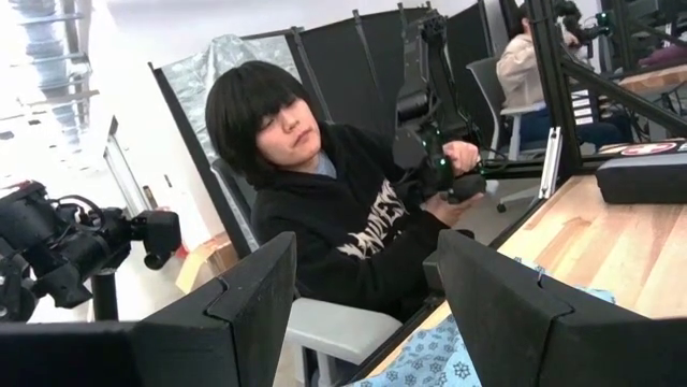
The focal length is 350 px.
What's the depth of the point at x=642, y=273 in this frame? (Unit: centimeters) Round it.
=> 40 cm.
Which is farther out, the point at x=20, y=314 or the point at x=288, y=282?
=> The point at x=20, y=314.
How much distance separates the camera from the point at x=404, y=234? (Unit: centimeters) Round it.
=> 62 cm.
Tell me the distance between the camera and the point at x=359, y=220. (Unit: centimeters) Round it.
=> 64 cm.
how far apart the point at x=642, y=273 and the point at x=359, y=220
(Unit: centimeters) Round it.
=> 40 cm.
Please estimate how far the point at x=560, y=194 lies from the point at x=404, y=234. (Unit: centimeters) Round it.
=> 32 cm.
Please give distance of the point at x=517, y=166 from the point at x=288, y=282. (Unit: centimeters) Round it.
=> 88 cm.
